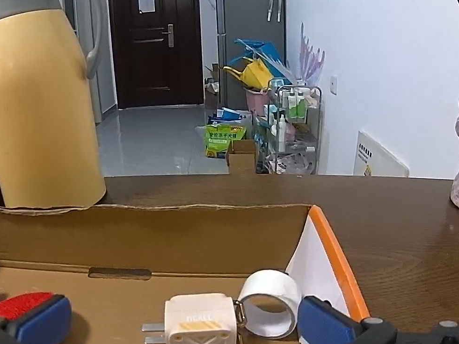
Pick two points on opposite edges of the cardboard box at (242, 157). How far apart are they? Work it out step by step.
Physical size ≈ 18.4 cm
Endpoints: (226, 157), (257, 157)
Size in pixels = 257 - 226 = 31 px
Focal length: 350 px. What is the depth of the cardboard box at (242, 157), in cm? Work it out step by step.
Distance from the camera = focal length · physical size / size in pixels = 350 · 18.4 / 31 = 207.7 cm
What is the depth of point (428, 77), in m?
0.751
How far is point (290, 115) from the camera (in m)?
1.720
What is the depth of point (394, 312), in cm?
24.1
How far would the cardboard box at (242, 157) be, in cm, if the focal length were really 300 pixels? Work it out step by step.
Distance from the camera = focal length · physical size / size in pixels = 300 · 18.4 / 31 = 178.1 cm
